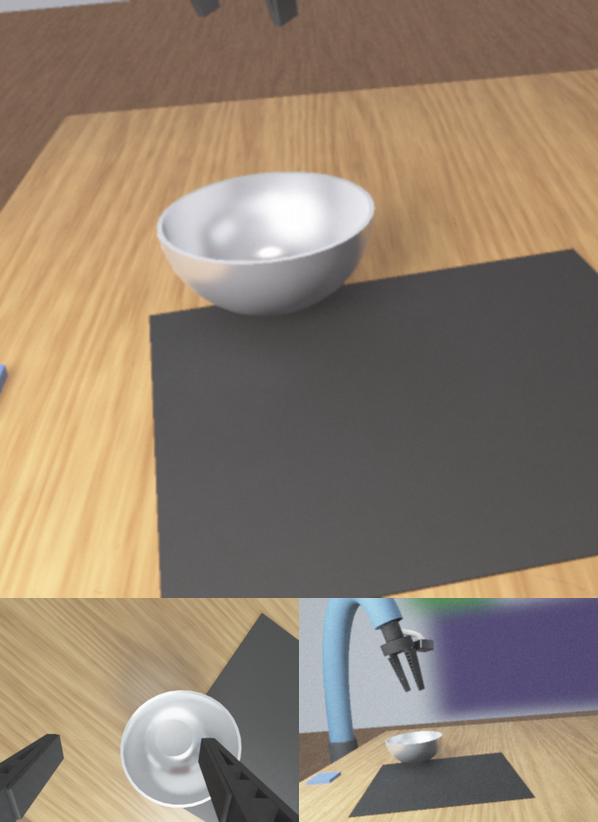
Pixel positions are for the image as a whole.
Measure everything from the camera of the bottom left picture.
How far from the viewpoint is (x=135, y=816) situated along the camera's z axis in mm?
281

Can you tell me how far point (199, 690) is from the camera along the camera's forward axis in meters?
0.26

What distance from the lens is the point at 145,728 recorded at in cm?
25.1

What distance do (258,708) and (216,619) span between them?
134 mm

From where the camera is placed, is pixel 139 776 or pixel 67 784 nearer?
pixel 139 776

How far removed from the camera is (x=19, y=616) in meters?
0.24

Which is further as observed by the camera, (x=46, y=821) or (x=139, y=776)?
(x=46, y=821)

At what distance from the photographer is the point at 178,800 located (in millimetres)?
225

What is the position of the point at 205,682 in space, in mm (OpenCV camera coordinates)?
(76, -37, 258)

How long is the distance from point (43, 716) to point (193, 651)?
0.726 ft

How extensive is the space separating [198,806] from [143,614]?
0.919 ft

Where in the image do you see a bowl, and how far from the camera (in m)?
(175, 746), 0.263 m

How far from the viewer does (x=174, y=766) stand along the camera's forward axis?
0.26 metres

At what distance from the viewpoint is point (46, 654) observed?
248 mm

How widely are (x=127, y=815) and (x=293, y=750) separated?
0.26m

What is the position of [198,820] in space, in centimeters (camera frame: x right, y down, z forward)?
(7.4, 16.7, 28.4)

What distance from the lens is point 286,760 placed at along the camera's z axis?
27.4cm
